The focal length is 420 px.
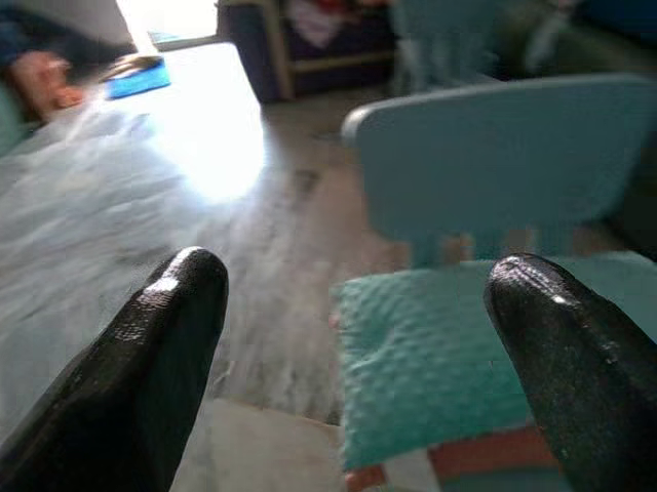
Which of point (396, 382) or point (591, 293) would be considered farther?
point (396, 382)

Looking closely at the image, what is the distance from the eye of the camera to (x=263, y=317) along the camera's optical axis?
1.09 m

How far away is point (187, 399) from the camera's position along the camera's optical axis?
0.261 feet

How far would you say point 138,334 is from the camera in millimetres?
67

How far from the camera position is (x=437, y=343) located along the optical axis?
0.47 meters

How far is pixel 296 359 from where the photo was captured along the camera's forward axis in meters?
1.00

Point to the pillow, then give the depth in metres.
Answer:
(441, 359), 0.460 metres

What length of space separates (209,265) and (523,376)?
0.07m

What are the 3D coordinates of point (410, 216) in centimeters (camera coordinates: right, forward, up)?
(10.5, 56.3, 4.0)

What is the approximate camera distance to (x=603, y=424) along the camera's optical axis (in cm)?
6.6

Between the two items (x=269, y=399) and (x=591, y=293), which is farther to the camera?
(x=269, y=399)

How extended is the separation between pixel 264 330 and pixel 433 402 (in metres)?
0.68

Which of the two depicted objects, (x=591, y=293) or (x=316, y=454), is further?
(x=316, y=454)

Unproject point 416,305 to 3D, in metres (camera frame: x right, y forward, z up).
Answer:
(0.103, 0.515, -0.073)

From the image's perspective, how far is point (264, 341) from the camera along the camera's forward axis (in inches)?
40.99

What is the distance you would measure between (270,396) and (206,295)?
0.92 meters

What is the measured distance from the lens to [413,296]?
0.53 m

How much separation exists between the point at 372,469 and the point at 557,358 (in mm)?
475
